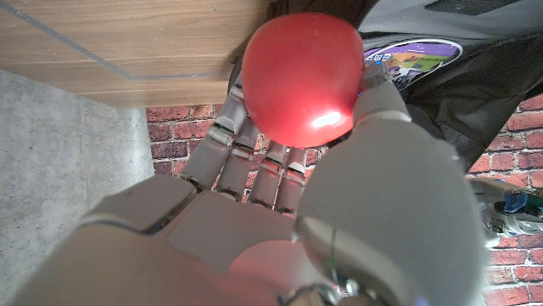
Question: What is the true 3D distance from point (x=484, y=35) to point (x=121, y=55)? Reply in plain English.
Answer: The segment joining point (x=484, y=35) and point (x=121, y=55) has a length of 60.1cm.

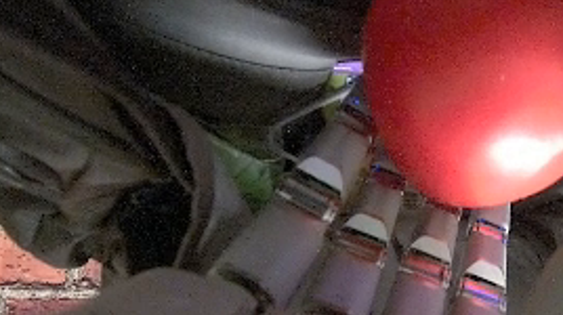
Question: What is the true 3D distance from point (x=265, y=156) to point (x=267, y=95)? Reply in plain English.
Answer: The segment joining point (x=265, y=156) and point (x=267, y=95) has a length of 5.1cm.

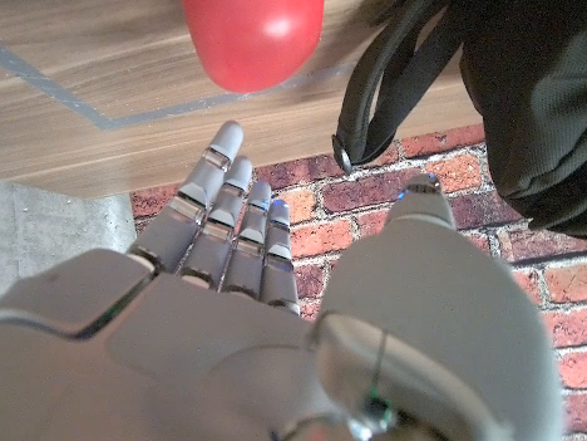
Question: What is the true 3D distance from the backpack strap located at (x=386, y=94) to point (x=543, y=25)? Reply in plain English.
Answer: The segment joining the backpack strap located at (x=386, y=94) and point (x=543, y=25) has a length of 10.8cm.

